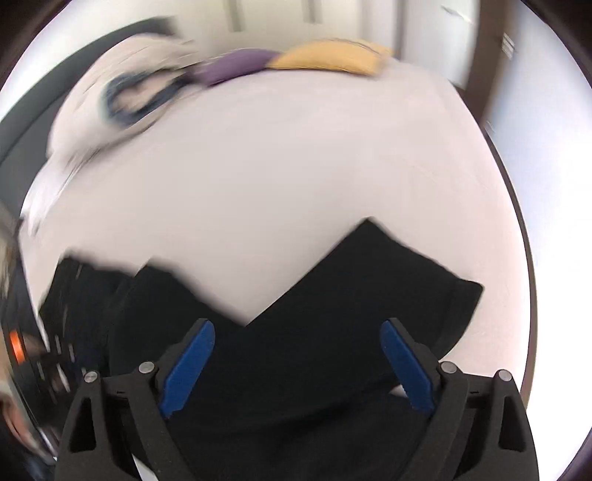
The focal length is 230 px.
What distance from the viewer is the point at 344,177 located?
1.093ft

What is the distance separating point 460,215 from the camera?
28.9 centimetres

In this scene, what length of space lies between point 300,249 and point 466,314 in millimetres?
223

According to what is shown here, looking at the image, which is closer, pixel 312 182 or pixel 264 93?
pixel 312 182

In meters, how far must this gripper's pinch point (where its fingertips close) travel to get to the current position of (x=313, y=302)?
0.11

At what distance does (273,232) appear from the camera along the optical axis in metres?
0.29

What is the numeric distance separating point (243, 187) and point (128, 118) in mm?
589

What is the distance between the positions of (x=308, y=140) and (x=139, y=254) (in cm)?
35.4

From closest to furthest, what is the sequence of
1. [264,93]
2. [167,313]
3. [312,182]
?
[167,313], [312,182], [264,93]

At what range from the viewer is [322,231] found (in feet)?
0.95

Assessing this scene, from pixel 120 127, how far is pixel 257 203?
0.60m

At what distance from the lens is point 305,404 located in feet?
0.61

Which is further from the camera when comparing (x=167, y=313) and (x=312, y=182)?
(x=312, y=182)

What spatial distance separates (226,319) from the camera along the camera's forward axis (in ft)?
0.79

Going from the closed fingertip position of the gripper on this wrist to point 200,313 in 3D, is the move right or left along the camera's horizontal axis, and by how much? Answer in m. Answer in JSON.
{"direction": "left", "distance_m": 0.111}

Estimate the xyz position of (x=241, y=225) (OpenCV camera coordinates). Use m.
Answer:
(-0.073, -0.042, 0.303)

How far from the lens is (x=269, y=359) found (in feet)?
0.69

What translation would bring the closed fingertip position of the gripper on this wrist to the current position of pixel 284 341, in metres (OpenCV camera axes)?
(-0.011, 0.049, 0.090)

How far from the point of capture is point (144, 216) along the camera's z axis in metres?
0.33

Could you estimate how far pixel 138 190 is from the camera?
375 mm

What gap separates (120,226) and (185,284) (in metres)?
0.21

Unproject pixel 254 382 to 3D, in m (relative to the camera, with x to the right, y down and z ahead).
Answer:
(-0.040, 0.124, 0.199)

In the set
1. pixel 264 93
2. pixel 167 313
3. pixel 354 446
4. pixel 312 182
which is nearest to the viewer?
pixel 354 446

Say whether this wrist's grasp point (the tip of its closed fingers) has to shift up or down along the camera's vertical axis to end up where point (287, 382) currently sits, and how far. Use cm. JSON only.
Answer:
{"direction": "down", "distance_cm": 8.7}

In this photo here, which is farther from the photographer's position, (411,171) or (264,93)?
(264,93)

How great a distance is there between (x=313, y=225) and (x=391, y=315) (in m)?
0.15

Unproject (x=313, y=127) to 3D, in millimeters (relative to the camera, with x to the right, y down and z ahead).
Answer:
(38, -264, 410)
